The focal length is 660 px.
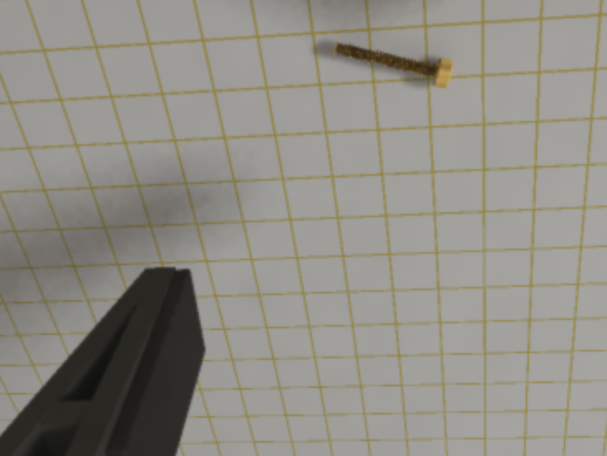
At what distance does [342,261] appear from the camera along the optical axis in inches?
8.09

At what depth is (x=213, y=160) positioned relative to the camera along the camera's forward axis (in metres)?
0.190

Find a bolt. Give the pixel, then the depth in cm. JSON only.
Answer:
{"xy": [400, 62], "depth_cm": 15.9}

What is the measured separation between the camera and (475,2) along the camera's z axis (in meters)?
0.152

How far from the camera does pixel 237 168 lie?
191 mm

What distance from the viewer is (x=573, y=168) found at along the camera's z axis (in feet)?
0.574

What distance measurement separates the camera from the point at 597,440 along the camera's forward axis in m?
0.238

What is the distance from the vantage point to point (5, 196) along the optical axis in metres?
0.208

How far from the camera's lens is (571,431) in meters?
0.237
